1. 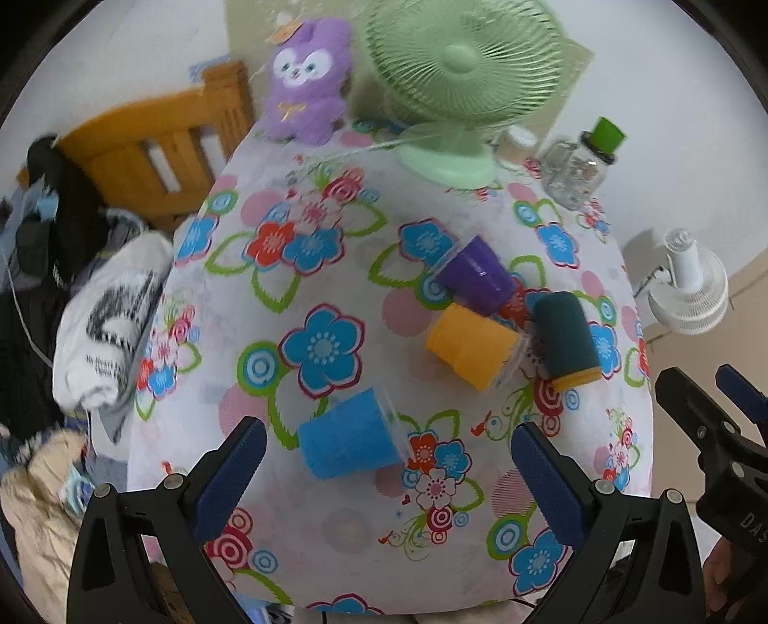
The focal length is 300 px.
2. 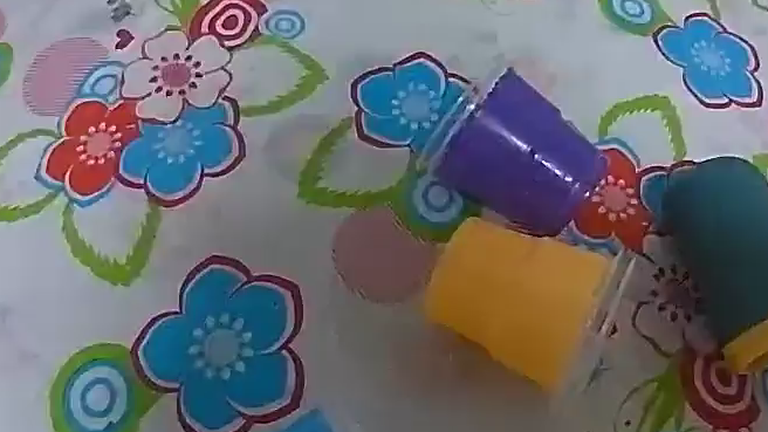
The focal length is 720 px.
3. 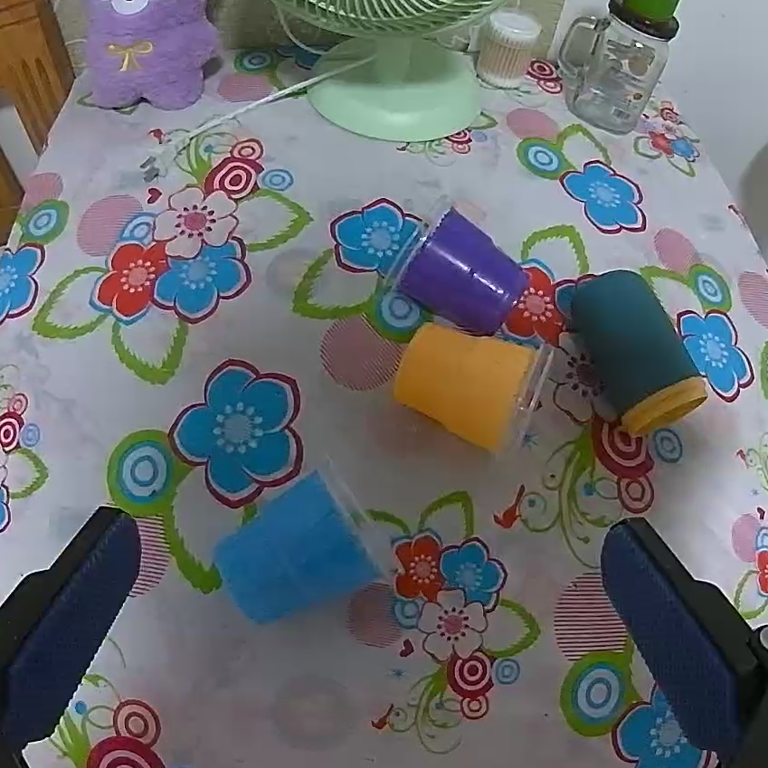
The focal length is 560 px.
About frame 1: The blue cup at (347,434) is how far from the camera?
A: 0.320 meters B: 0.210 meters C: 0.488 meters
B
